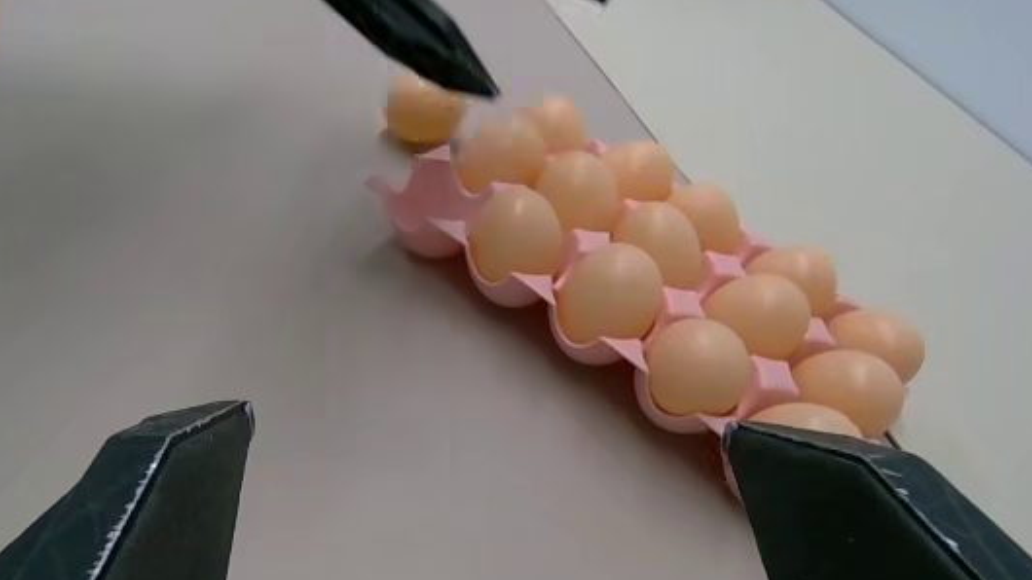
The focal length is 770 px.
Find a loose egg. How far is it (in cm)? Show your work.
Pixel: (423, 109)
Edge pixels: (387, 101), (455, 127)
Span in the image = √((455 − 387)² + (127 − 101)²) = 73 px
Actual span ≈ 3.7 cm
Distance from the camera = focal length × actual span / span in the image = 770 × 3.7 / 73 = 39.0 cm
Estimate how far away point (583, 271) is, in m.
0.297
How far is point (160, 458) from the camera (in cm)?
7.2
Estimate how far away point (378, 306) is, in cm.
32.8
